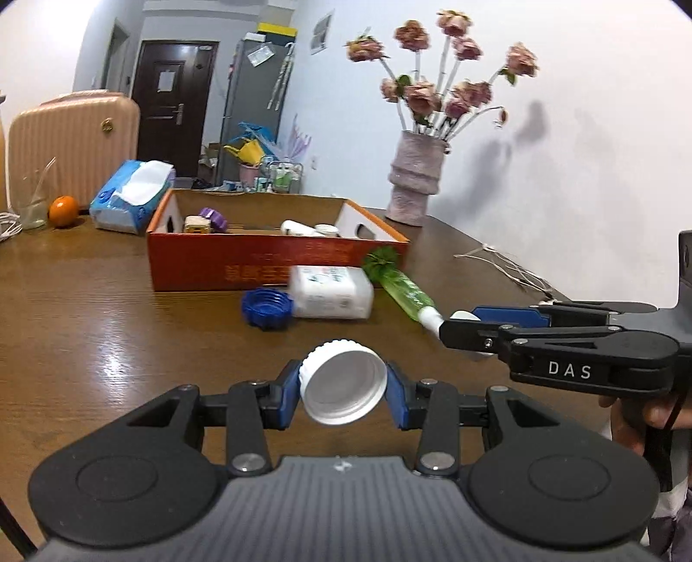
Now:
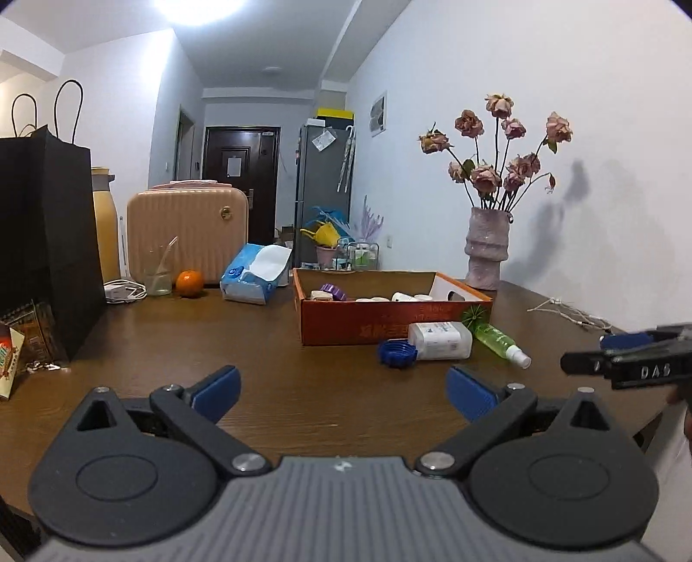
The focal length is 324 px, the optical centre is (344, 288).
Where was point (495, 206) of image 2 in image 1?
[430, 132]
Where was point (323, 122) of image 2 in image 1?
[263, 37]
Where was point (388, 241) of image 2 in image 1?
[313, 163]
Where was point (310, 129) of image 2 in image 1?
[247, 43]
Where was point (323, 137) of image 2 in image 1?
[260, 52]
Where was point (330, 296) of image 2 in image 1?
[206, 223]
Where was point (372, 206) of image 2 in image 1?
[301, 125]
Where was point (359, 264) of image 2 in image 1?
[279, 184]
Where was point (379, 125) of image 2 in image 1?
[320, 43]
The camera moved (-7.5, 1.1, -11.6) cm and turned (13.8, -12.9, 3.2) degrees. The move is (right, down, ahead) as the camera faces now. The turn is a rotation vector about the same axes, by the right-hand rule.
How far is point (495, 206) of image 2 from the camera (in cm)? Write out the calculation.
Same point in image 1: (430, 132)
Lens distortion: too large to triangulate
Depth by eye: about 83.8 cm
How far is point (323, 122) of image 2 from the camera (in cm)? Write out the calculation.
Same point in image 1: (263, 37)
Lens distortion: too large to triangulate
Depth by eye: about 306.1 cm
